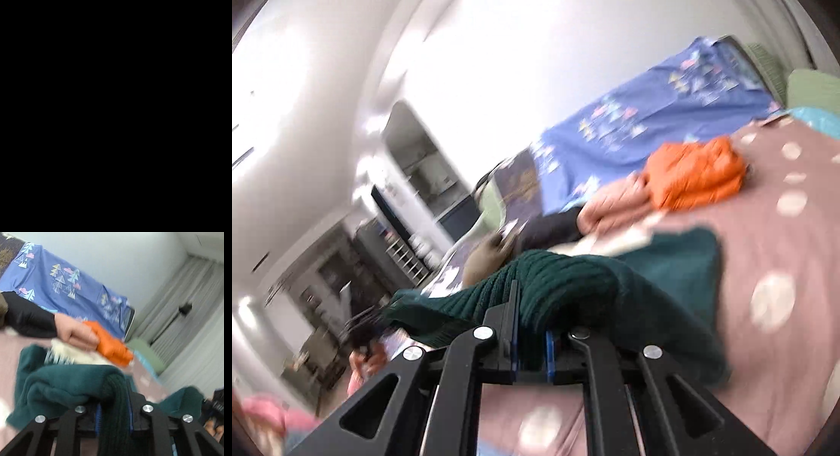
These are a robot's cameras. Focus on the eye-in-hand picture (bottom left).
> What's the spatial distance between the dark green knit sweater seen at column 61, row 384 and the blue patterned sheet seen at column 69, row 284? A rough figure will do.
1206 mm
> The spot at pixel column 165, row 309 vs the blue patterned sheet seen at column 69, row 284, which is nearer the lens?
the blue patterned sheet seen at column 69, row 284
> So how far away from us is the dark green knit sweater seen at column 61, row 384 in this picture? A rough figure will do.
95 mm
> checking depth order, the spot at pixel column 191, row 358 or the spot at pixel column 154, row 393 nearer the camera?
the spot at pixel column 154, row 393
> How far is the spot at pixel column 175, row 380 from where the picture was taken? A rough figure will do.
1277 mm
> I want to know how far the spot at pixel column 50, row 251 is from the camera. A rough figure will do.
934 mm
> Depth check: which is nearer the camera, the spot at pixel column 48, row 334 or the spot at pixel column 68, row 388?
the spot at pixel column 68, row 388
